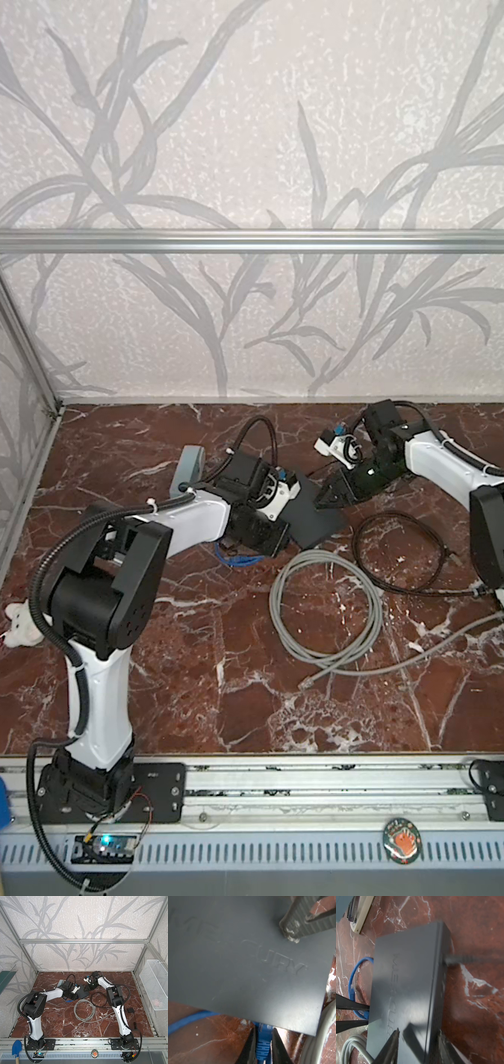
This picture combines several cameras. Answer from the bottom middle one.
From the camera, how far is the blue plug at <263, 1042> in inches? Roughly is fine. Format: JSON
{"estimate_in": 3}
